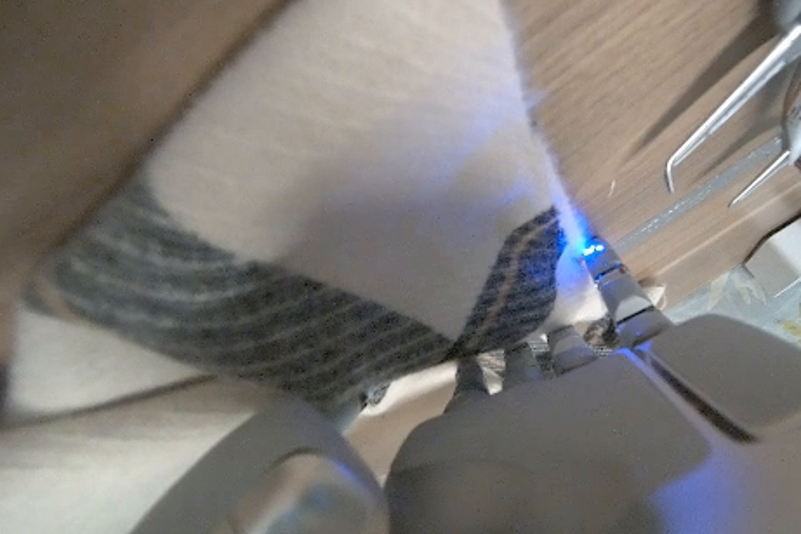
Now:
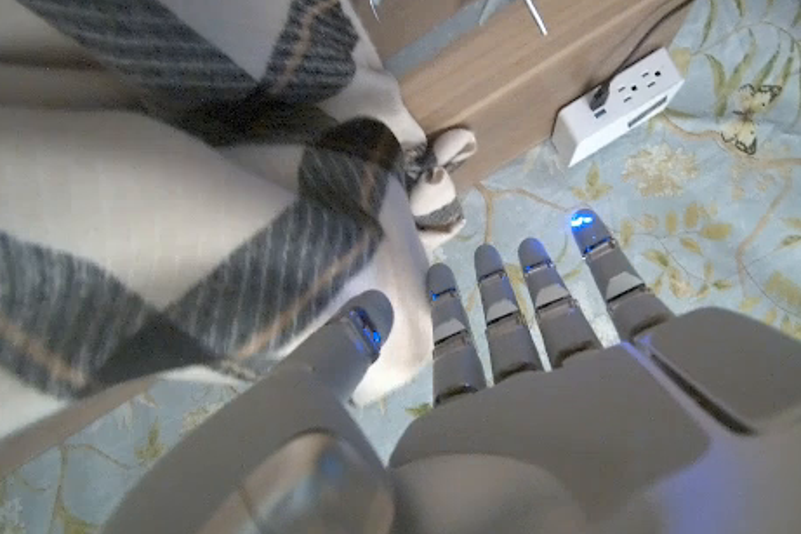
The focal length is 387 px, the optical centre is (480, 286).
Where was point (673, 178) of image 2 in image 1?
out of view
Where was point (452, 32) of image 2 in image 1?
[710, 188]
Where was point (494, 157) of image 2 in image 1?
[679, 293]
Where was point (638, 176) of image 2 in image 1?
out of view
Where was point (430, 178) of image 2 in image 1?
hidden
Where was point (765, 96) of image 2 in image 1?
out of view
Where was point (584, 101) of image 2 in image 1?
out of view
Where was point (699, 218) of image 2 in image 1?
out of view
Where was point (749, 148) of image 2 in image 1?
out of view
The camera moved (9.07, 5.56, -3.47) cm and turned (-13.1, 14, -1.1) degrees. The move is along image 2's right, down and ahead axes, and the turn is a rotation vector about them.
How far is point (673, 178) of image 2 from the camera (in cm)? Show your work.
Same point in image 1: out of view, so can't triangulate
Estimated depth: about 50.7 cm
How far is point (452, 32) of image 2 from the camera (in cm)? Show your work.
Same point in image 1: (710, 188)
Lens distortion: small, but non-square pixels can throw off triangulation
Estimated depth: about 25.0 cm
